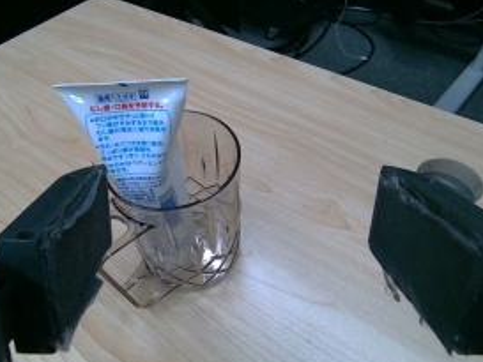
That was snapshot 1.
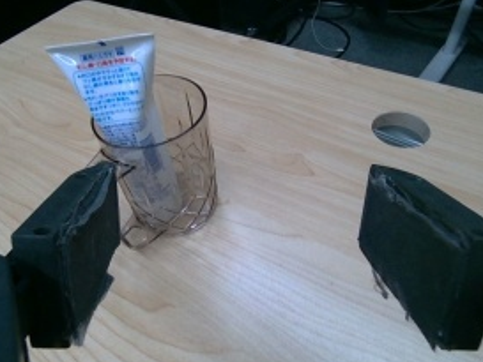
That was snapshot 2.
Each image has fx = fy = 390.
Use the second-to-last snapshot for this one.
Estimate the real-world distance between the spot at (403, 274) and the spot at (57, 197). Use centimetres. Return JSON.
{"result_cm": 7.9}
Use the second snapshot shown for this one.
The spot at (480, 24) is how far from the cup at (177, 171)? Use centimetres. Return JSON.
{"result_cm": 186.0}
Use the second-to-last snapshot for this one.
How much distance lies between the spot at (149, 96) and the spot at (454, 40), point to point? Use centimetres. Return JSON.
{"result_cm": 177.9}
